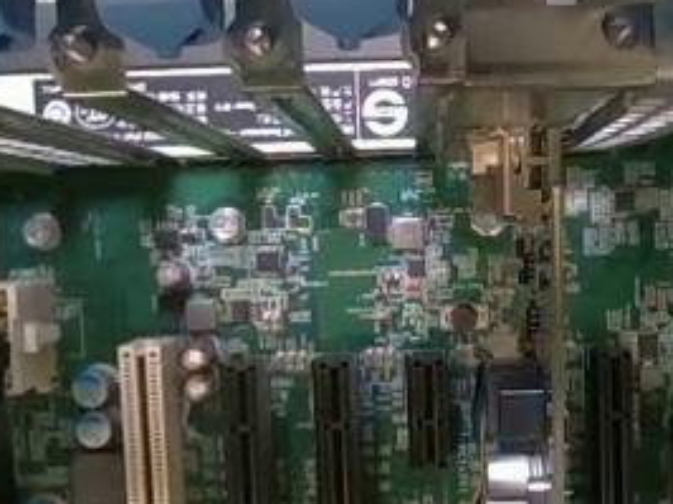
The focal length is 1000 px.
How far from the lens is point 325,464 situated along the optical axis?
221mm

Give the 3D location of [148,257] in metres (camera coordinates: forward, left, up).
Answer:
(0.229, 0.042, -0.001)

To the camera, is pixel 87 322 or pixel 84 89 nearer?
pixel 84 89

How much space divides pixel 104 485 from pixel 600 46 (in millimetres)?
159

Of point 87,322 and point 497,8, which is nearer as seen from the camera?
point 497,8

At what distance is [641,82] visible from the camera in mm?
114

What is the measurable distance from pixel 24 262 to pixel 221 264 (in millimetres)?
45

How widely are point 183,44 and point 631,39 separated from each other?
0.050m

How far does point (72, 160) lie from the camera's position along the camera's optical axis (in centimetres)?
20.7

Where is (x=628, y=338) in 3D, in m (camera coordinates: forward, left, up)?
(0.220, -0.066, -0.019)

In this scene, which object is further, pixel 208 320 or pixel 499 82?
pixel 208 320

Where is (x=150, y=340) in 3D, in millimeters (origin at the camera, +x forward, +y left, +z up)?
(224, 41, -20)

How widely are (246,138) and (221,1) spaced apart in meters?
0.074

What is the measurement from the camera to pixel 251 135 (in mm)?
181

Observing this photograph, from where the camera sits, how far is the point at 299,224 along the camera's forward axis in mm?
226

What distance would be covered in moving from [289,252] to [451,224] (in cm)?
3.7

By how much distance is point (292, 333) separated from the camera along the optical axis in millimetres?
227

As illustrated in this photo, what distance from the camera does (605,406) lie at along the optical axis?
21.7 centimetres

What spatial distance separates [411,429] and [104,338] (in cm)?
7.2

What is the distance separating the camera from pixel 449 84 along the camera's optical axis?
0.382 ft

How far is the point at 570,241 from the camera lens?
22.1cm
